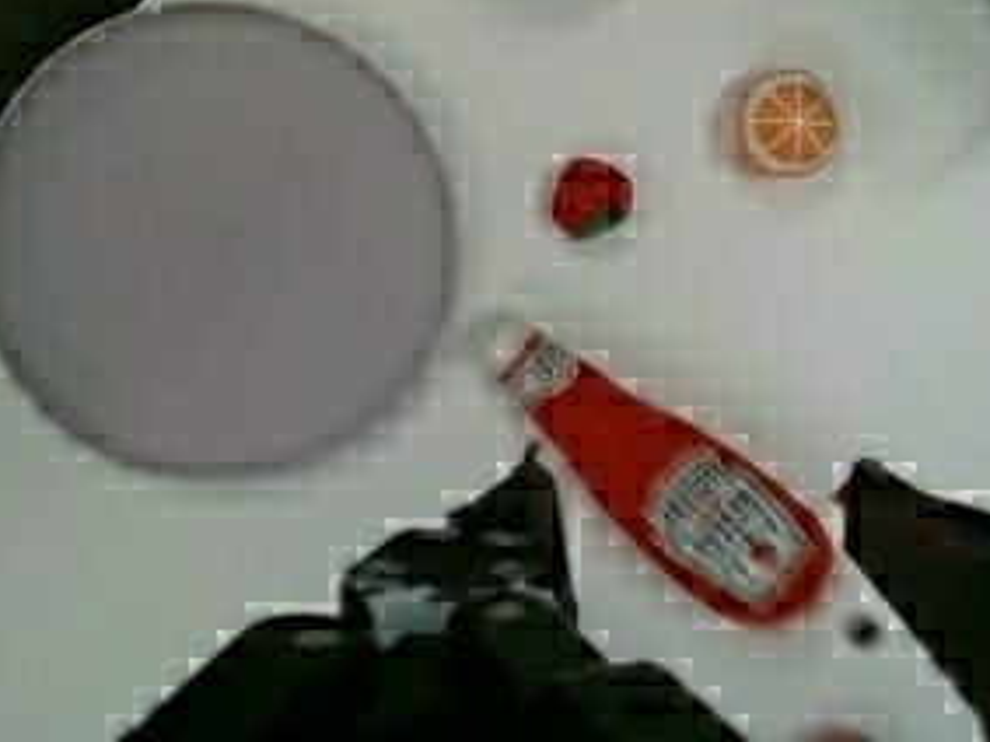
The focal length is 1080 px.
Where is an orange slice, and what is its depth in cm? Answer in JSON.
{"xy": [788, 120], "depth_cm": 58.1}
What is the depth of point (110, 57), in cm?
56.3
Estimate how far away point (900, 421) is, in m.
0.589
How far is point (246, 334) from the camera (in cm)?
57.1
